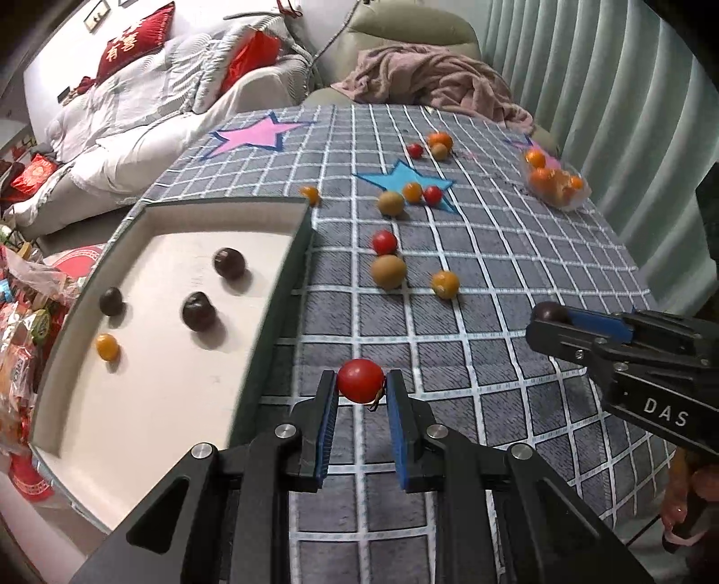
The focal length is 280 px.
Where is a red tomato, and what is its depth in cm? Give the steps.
Location: (360, 378)
Edges: (341, 367), (378, 392)
Apparent size = sqrt((378 - 341)**2 + (392 - 367)**2) = 45 px
Real size ~ 1.9 cm
Distance from the camera = focal length * real size / apparent size = 280 * 1.9 / 45 = 11.8 cm
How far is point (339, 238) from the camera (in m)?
0.24
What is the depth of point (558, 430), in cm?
15.0
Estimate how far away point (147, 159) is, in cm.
78.5
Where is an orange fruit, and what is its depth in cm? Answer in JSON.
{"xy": [438, 136], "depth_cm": 35.3}
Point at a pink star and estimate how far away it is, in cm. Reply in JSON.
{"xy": [265, 132], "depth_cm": 41.4}
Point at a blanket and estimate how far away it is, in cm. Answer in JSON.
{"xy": [405, 73], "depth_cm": 68.5}
